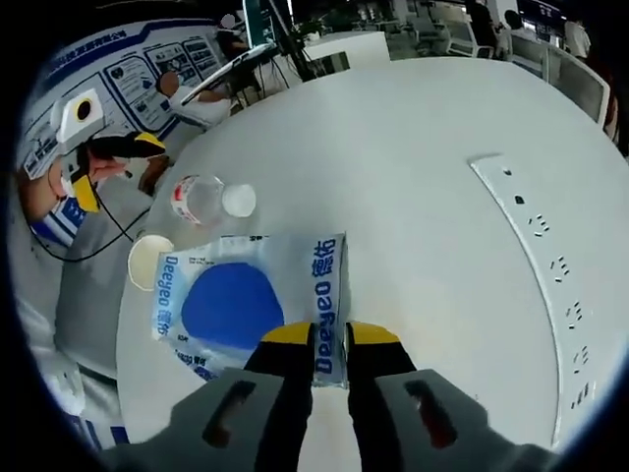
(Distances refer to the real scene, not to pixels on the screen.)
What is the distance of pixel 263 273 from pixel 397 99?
11.91 inches

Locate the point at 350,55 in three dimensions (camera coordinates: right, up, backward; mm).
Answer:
(201, 1467, -1297)

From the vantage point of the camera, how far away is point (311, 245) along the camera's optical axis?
0.149 meters

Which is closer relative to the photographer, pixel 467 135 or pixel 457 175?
pixel 457 175

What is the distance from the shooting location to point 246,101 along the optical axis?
1248 mm

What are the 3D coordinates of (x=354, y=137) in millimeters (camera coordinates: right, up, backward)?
(33, 110, -232)

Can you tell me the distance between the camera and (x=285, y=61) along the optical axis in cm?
123.7

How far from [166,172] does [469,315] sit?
4.334 feet

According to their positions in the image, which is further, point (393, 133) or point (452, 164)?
point (393, 133)

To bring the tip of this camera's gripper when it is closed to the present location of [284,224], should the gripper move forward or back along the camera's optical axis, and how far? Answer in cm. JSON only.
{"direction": "forward", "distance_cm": 6.0}

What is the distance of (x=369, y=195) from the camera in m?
0.176

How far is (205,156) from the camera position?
0.373 meters

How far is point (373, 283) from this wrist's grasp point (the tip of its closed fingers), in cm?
2.8

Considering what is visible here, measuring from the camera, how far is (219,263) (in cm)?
17.5

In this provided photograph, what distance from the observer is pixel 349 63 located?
135.9 cm

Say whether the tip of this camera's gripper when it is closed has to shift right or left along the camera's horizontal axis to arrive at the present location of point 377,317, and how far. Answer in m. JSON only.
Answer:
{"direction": "right", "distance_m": 0.021}

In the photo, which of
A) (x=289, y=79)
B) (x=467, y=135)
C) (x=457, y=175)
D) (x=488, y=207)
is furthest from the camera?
(x=289, y=79)

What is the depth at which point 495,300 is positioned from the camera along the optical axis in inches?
3.79

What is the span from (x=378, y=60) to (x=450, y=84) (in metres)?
1.642

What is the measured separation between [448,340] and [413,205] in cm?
10.6

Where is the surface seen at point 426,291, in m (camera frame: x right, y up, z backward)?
(0.064, -0.041, -0.119)

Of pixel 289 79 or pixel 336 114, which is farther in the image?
pixel 289 79

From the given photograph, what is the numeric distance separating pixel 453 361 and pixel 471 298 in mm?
42

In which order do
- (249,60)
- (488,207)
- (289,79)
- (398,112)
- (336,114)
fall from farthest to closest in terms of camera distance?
1. (289,79)
2. (249,60)
3. (336,114)
4. (398,112)
5. (488,207)

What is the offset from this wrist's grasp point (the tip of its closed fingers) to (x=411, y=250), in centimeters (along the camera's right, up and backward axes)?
(4.8, 4.0, -1.0)

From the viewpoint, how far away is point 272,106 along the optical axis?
0.403 m

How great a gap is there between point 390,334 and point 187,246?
0.831ft
